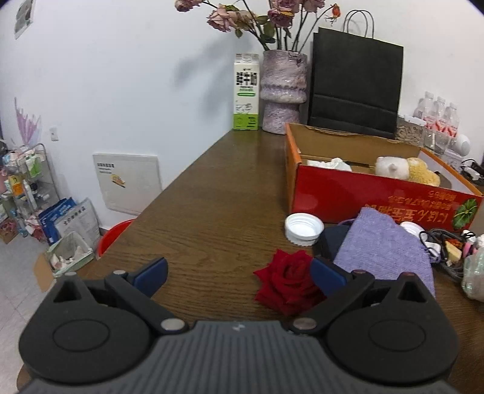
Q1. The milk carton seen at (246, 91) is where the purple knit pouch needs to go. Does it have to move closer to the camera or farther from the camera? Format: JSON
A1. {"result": "farther"}

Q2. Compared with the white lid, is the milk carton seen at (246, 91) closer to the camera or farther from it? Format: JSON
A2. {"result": "farther"}

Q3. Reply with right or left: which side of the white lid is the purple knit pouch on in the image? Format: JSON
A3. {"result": "right"}

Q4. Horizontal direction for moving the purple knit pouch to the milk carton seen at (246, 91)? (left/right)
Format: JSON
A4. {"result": "left"}

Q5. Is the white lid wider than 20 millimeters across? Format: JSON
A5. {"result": true}

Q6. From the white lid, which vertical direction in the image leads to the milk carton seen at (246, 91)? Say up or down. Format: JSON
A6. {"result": "up"}

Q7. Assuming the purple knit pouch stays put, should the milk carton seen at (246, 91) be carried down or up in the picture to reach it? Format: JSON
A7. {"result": "down"}

